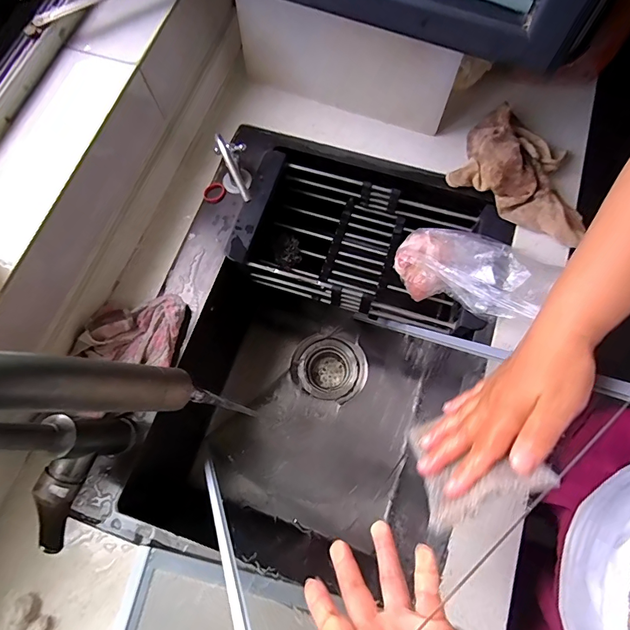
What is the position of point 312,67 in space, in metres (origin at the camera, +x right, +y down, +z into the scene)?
(-0.004, -0.373, 0.612)

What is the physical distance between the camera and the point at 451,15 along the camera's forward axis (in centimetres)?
40.9

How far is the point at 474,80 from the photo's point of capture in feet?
2.016

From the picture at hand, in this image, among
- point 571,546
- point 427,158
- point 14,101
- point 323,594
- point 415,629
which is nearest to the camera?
point 415,629

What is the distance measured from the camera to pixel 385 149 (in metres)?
0.617

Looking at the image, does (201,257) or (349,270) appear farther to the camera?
(349,270)

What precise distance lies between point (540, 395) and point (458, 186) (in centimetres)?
38.7

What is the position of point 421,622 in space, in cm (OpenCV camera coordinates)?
(7.3, 21.0, 27.7)

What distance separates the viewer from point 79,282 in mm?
521

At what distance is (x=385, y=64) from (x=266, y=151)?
0.208 metres

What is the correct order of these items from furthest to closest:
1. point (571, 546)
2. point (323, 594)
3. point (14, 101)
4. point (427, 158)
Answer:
1. point (427, 158)
2. point (14, 101)
3. point (571, 546)
4. point (323, 594)

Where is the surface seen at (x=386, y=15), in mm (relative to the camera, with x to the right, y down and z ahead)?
(77, -322, 437)

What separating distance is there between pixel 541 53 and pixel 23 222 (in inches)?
23.28

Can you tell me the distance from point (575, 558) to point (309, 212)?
55.8 cm

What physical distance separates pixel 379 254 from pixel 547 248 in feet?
0.783

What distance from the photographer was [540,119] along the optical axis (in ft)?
2.071

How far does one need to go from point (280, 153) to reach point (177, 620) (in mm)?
614

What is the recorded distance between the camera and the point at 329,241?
0.665 m

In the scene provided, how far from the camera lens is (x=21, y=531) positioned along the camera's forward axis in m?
0.464

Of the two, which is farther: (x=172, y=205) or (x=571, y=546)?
(x=172, y=205)

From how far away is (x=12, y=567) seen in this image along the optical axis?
1.466 feet

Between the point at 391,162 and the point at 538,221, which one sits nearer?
the point at 538,221

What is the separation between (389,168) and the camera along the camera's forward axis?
24.17 inches
